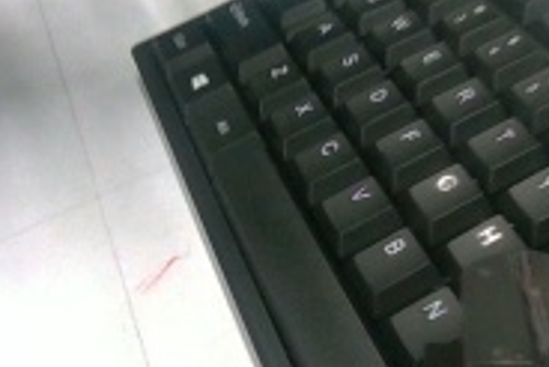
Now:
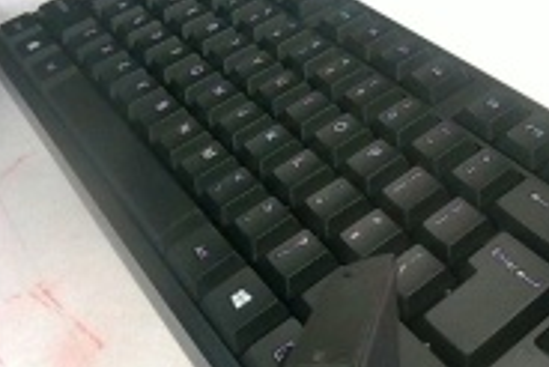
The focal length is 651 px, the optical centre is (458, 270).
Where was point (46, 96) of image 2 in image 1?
[214, 181]
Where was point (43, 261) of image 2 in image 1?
out of view
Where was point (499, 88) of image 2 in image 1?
out of view
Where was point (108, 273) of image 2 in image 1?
out of view
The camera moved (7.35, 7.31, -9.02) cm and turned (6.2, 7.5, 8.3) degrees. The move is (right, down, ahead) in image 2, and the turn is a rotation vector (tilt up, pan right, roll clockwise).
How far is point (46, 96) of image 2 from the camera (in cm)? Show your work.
Match in image 1: (214, 181)
Lens distortion: small
With the camera's turn undone = (214, 181) rotated by (-6.2, -7.5, -8.3) degrees = (107, 293)
Shift in y = 293 − 96 = 197 px
Pixels from centre = 293 − 270 = 23 px
Depth = (focal length × move down − pixels from centre × move ahead) ÷ shift = (651 × 7.31 − 23 × (-9.02)) ÷ 197 = (4758.81 − (-207.46)) ÷ 197 = 4966.27 ÷ 197 = 25.2 cm
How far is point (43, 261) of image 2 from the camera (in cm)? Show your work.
Match in image 1: out of view, so can't triangulate
Estimated depth ≈ 21.8 cm
